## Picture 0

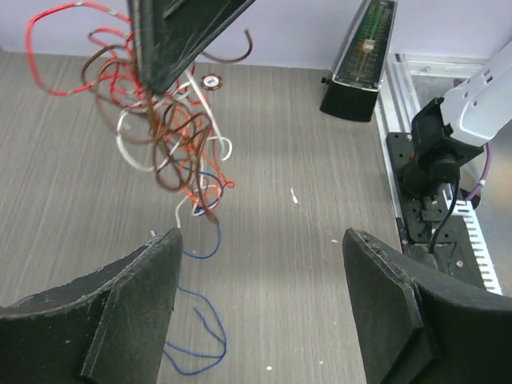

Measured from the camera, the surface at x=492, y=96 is 13.7 inches away.
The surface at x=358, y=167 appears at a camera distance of 21.8 inches.
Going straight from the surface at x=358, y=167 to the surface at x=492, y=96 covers 9.0 inches.
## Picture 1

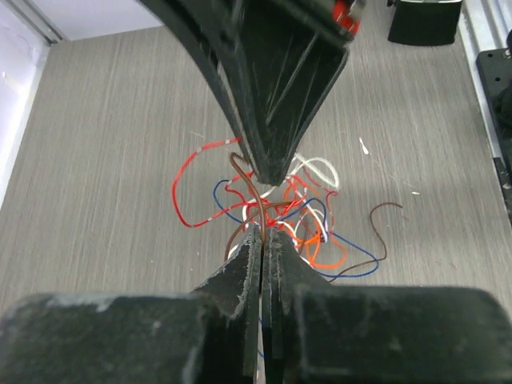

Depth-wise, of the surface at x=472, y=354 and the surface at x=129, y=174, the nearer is the surface at x=472, y=354.
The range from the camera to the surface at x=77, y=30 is 27.1 inches.
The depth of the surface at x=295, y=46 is 6.2 inches.
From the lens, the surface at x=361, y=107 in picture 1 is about 18.7 inches away.
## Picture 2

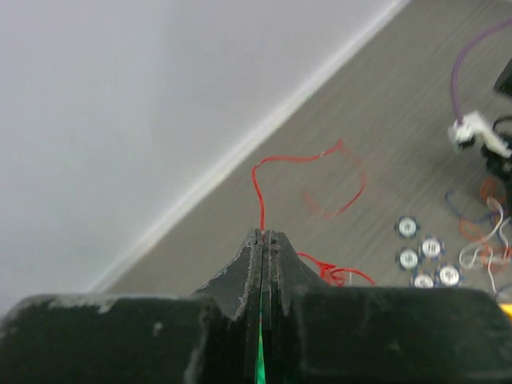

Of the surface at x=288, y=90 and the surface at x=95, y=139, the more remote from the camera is the surface at x=288, y=90.
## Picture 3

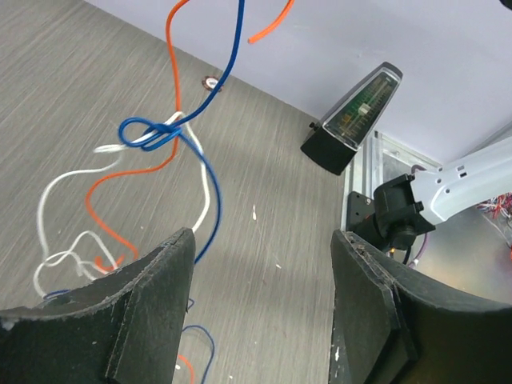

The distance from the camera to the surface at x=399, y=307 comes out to 2.8 inches.
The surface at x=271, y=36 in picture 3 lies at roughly 25.8 inches from the camera.
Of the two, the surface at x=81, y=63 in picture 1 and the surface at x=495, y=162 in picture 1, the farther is the surface at x=81, y=63 in picture 1.
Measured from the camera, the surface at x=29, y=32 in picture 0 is 25.7 inches away.
